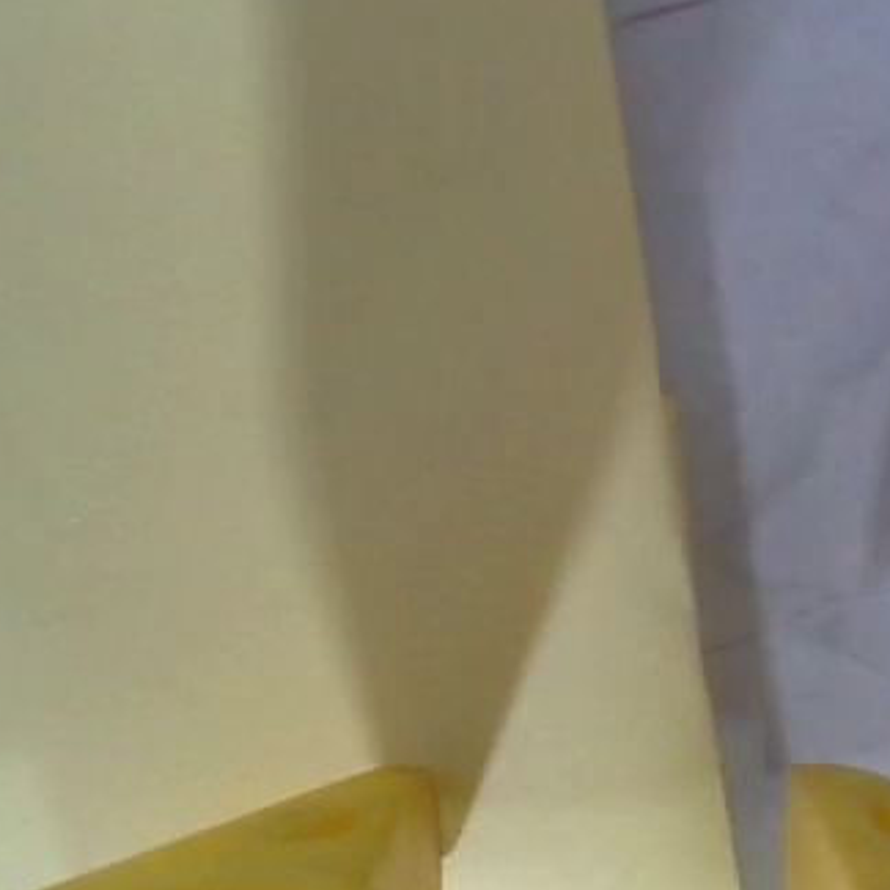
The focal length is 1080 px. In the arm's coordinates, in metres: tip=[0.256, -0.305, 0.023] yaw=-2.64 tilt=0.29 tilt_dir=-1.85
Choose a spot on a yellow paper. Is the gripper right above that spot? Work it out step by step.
Yellow paper: at (204, 465)
Going straight down, the gripper lands at: (601, 802)
Error right in the picture ≈ -0.030 m
Error up in the picture ≈ 0.034 m
Picture right, in the arm's axes = (cos(yaw), sin(yaw)) = (cos(-2.64), sin(-2.64)) = (-0.877, -0.481)
Picture up, in the arm's axes = (-sin(yaw), cos(yaw)) = (0.481, -0.877)
Move = error right × picture right + error up × picture up = -0.030 × (-0.877, -0.481) + 0.034 × (0.481, -0.877) = (0.043, -0.015) m
New position = tip + move = (0.256, -0.305) + (0.043, -0.015) = (0.299, -0.320) m
Distance to move = √(0.043² + (-0.015)²) = 0.046 m
Lined up (within 0.02 m)? 0.046 ≥ 0.02, so no
